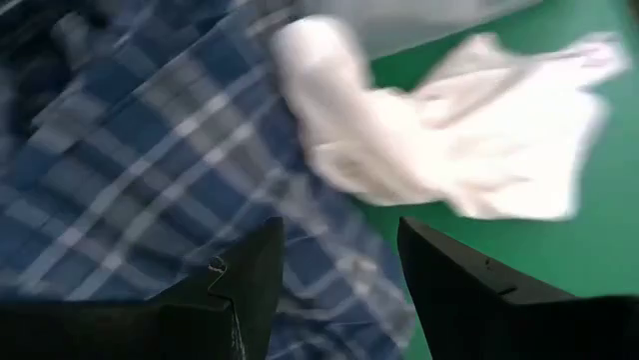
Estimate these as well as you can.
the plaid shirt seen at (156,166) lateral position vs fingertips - left: 0.083 metres
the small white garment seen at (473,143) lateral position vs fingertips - right: 0.094 metres
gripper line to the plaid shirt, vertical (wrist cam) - up: 0.010 metres
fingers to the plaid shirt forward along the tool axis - 0.041 metres
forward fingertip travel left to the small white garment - 0.116 metres
